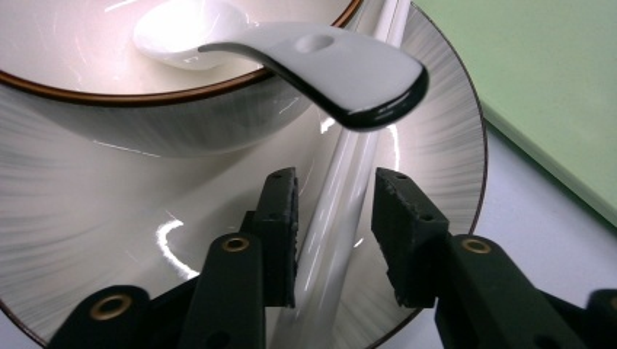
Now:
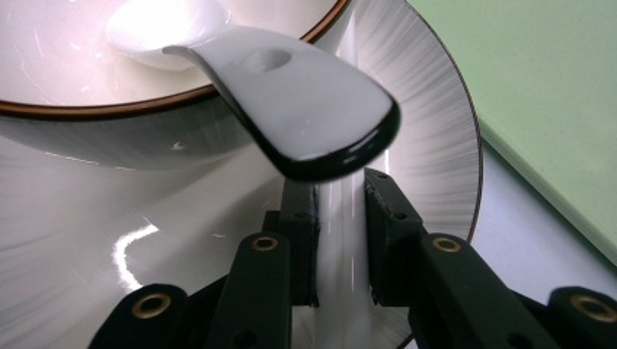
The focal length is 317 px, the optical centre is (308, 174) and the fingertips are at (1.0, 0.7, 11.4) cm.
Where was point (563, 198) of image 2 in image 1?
[562, 167]
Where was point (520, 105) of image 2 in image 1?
[516, 85]
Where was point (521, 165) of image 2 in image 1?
[521, 139]
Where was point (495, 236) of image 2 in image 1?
[501, 206]
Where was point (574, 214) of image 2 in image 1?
[573, 181]
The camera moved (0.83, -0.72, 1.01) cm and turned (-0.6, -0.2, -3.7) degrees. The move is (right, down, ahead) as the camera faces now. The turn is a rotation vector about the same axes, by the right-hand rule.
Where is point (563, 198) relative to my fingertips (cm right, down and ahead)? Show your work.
Same point in image 1: (562, 167)
Lens distortion: small
With the camera's turn undone = (562, 167) rotated by (0.6, 0.2, 3.7) degrees = (564, 180)
Disparity in y = 180 - 198 = -18 px
Pixels from centre = 180 - 174 = 6 px
Depth = (focal length * move down - pixels from centre * move ahead) / disparity = (317 * (-0.72) - 6 * 1.01) / (-18) = (-228.24 - 6.06) / (-18) = -234.3 / (-18) = 13.0 cm
Right of the camera = (x - centre x) * depth / focal length = (563 - 308) * 13.0 / 317 = 10.5 cm
Down from the camera = (y - centre y) * depth / focal length = (198 - 174) * 13.0 / 317 = 1.0 cm
Offset = (right, down, depth) - fingertips = (10.5, 1.0, 13.0) - (1.0, 0.7, 11.4) = (9.5, 0.3, 1.6) cm
Between the fingers? no
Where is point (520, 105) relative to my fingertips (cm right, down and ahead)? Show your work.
Same point in image 1: (516, 85)
Lens distortion: small
With the camera's turn undone = (516, 85) rotated by (0.6, 0.2, 3.7) degrees = (524, 95)
Disparity in y = 95 - 105 = -10 px
Pixels from centre = 95 - 174 = -79 px
Depth = (focal length * move down - pixels from centre * move ahead) / disparity = (317 * (-0.72) - (-79) * 1.01) / (-10) = (-228.24 - (-79.79)) / (-10) = -148.45 / (-10) = 14.8 cm
Right of the camera = (x - centre x) * depth / focal length = (520 - 308) * 14.8 / 317 = 9.9 cm
Down from the camera = (y - centre y) * depth / focal length = (105 - 174) * 14.8 / 317 = -3.2 cm
Offset = (right, down, depth) - fingertips = (9.9, -3.2, 14.8) - (1.0, 0.7, 11.4) = (8.9, -3.9, 3.4) cm
Between the fingers? no
